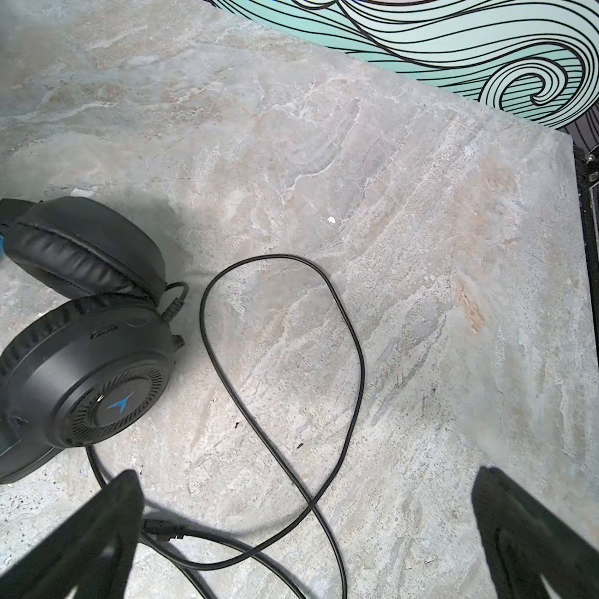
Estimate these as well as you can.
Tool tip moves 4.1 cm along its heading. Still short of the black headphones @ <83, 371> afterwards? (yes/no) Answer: Yes.
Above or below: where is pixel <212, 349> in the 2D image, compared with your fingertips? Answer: Above.
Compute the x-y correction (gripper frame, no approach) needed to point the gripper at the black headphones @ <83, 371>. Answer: Left 11.8 cm, down 2.8 cm.
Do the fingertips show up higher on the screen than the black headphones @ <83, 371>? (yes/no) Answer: No.
